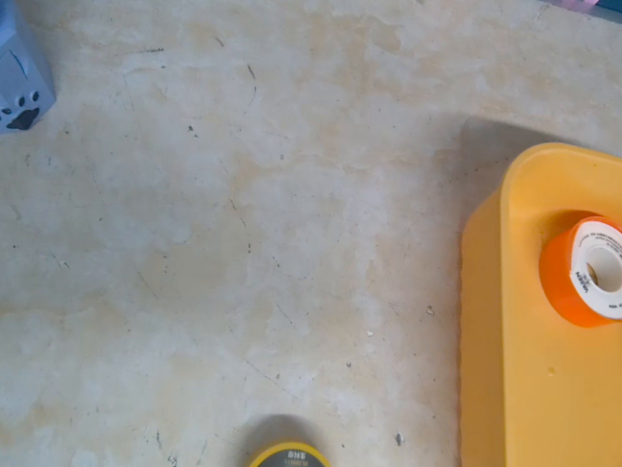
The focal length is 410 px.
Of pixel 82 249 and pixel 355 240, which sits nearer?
pixel 82 249

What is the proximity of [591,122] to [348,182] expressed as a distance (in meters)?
0.24

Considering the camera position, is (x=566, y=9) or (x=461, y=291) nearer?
(x=461, y=291)

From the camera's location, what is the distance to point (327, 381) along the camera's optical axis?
0.24m

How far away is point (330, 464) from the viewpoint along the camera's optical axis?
0.23m

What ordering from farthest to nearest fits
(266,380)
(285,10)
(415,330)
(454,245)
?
1. (285,10)
2. (454,245)
3. (415,330)
4. (266,380)

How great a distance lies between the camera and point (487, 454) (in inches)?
7.98

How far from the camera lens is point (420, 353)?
0.26m

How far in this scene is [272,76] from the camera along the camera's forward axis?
30.9 cm

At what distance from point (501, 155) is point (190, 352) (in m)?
0.27

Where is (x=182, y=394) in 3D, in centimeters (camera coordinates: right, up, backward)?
(-7.2, -8.5, -22.6)

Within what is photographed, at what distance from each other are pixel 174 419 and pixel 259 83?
0.706ft

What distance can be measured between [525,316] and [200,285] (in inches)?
8.64

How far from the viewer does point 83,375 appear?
0.22 metres

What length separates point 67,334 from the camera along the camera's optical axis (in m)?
0.23

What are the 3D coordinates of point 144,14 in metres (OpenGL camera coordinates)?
(-0.114, 0.140, -0.306)

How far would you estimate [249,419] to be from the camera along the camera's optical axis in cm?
22.8

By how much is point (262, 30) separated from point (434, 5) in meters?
0.15

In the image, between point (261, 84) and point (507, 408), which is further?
point (261, 84)

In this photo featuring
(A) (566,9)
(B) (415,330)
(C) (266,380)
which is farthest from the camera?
(A) (566,9)

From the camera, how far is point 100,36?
0.29 m

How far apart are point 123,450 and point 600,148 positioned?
41.3cm

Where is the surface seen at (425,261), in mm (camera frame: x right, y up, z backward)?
(80, -19, -282)
